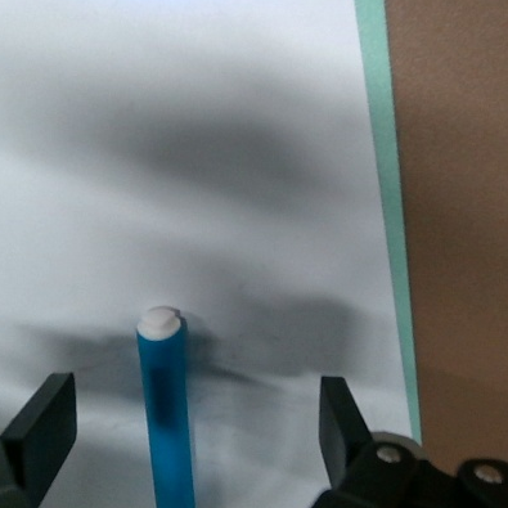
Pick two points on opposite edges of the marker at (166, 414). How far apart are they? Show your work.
True span ≈ 1.5 cm
Opposite edges: (147, 415), (188, 413)
Span in pixels = √((188 − 147)² + (415 − 413)²) = 41 px
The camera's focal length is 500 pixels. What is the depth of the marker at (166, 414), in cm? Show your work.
Distance = focal length × true span / span in pixels = 500 × 1.5 / 41 = 18.3 cm
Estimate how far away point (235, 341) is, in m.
0.183
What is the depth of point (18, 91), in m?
0.160
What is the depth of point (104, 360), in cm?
18.7
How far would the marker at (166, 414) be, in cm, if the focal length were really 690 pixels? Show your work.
Distance = focal length × true span / span in pixels = 690 × 1.5 / 41 = 25.2 cm
